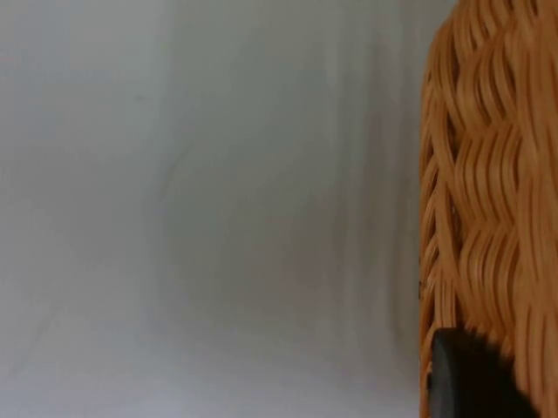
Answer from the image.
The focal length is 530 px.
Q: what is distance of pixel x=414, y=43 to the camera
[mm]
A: 195 mm
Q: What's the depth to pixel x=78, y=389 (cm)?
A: 15.2 cm
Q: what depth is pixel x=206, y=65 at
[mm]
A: 170 mm
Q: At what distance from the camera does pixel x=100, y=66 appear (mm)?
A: 158 mm
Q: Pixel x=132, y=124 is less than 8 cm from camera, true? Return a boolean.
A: false
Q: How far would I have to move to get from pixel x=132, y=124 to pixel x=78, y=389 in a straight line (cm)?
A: 7.8 cm
